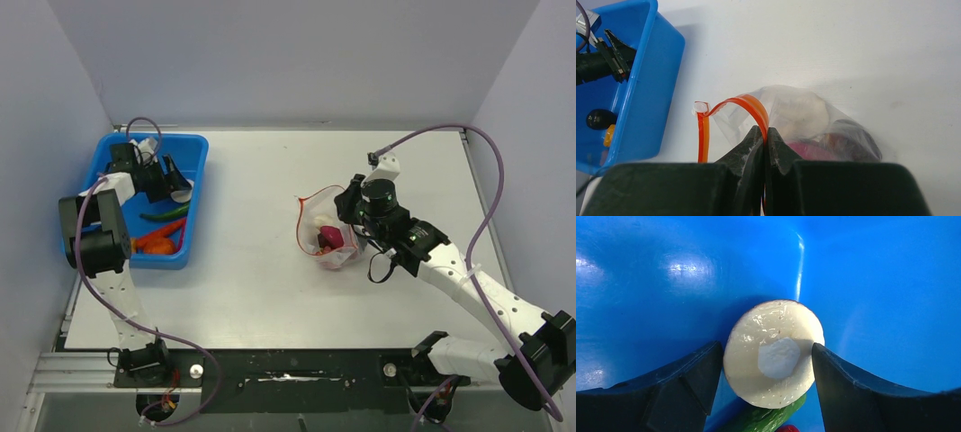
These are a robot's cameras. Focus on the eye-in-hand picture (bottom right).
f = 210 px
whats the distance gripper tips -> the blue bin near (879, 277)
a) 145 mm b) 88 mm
b
